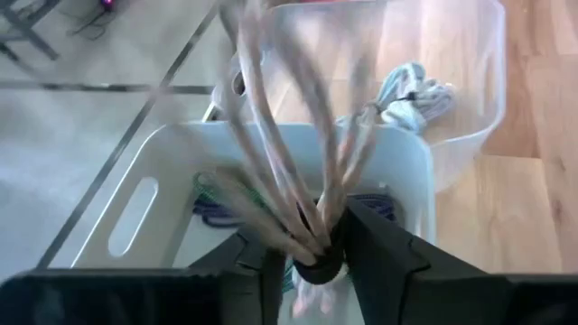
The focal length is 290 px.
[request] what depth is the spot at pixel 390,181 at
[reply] approx. 202 mm
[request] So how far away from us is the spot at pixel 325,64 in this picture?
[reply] approx. 334 mm
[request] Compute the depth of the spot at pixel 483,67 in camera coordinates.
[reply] approx. 282 mm
